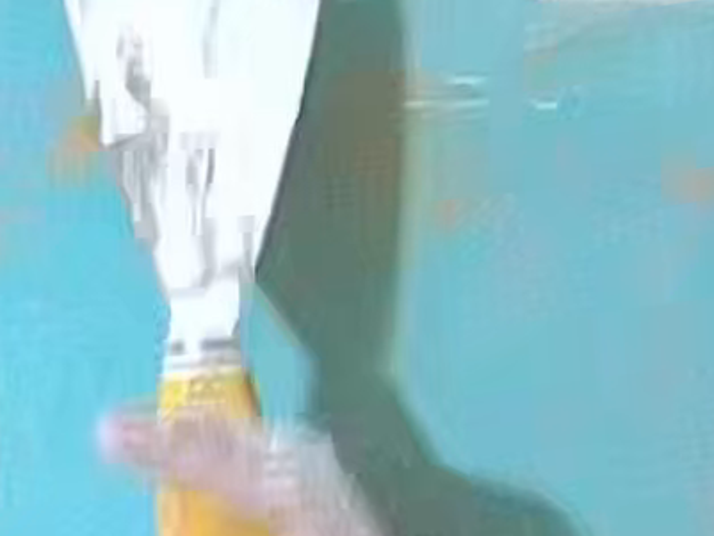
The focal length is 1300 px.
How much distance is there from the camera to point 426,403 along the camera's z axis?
34.8cm

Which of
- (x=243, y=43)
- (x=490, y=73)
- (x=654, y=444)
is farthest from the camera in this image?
(x=654, y=444)

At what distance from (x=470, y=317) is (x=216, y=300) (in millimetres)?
102

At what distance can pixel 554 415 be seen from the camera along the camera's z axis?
0.37 m

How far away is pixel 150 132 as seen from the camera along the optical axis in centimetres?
27.5

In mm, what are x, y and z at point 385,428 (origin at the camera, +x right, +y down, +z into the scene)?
(8, 43, 344)

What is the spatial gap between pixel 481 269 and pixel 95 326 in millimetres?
112

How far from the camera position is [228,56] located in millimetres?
279

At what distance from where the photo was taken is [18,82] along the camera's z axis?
10.92 inches

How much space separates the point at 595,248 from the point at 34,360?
16.3cm

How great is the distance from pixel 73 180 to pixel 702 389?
205mm

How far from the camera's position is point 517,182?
35.2 centimetres

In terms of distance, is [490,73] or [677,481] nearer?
[490,73]

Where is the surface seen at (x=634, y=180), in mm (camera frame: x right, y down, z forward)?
(80, -25, 371)

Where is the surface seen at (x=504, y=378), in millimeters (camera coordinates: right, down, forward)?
(42, 31, 362)

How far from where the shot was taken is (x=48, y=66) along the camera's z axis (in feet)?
0.91

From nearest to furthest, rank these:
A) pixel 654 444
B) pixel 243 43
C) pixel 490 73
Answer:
1. pixel 243 43
2. pixel 490 73
3. pixel 654 444

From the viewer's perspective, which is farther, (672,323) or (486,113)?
(672,323)

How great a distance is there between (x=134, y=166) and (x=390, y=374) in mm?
101

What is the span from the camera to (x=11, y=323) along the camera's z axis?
0.29m

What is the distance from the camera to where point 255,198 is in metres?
0.28

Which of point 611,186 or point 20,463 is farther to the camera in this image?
point 611,186
